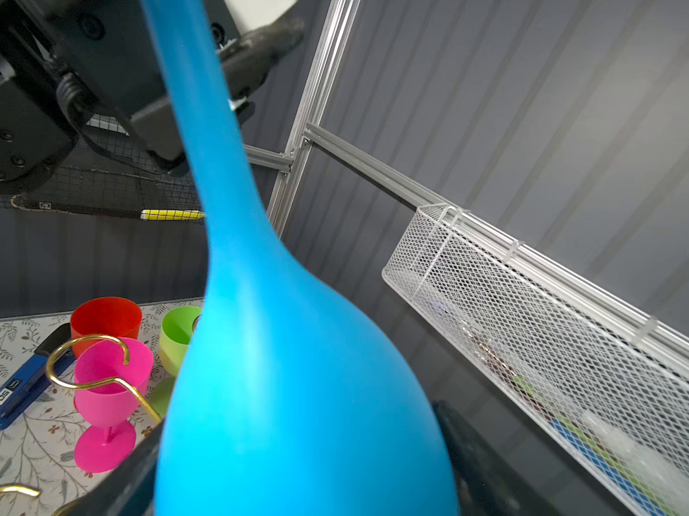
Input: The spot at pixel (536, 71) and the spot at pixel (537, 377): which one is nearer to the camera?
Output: spot at pixel (537, 377)
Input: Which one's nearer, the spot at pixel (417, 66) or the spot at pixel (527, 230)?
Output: spot at pixel (527, 230)
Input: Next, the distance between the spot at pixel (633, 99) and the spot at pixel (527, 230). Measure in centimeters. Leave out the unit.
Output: 16.3
